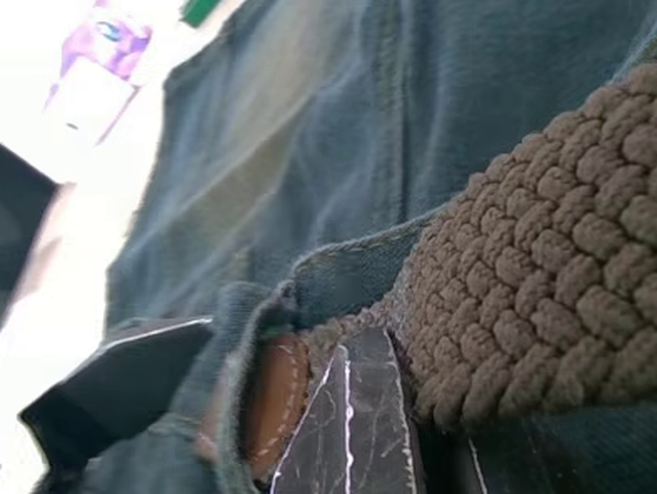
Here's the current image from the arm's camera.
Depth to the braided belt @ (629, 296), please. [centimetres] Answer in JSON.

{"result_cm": 5.7}

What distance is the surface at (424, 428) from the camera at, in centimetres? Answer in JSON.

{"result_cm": 7.3}

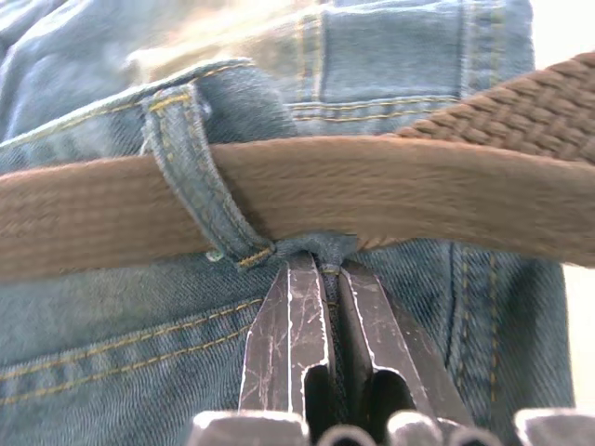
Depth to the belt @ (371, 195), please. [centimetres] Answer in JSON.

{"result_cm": 9.1}

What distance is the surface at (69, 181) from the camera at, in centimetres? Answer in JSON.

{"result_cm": 10.0}

